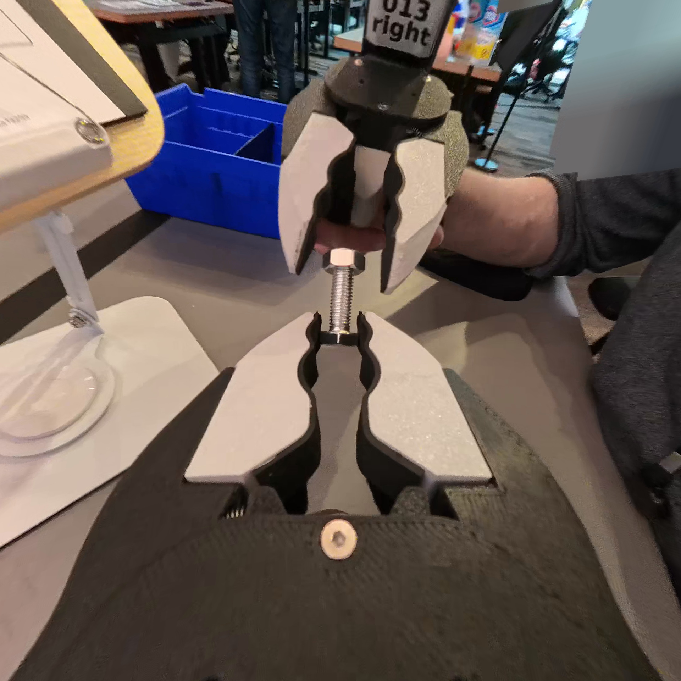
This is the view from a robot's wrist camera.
Prompt: I need to know which of pixel (660, 286) and pixel (48, 557) is farther from the camera.
Response: pixel (660, 286)

Prompt: From where the camera stands, is pixel (4, 532) or pixel (420, 139) closer?
Response: pixel (420, 139)

Prompt: which one is more distant pixel (72, 87) or pixel (675, 468)
Response: pixel (675, 468)

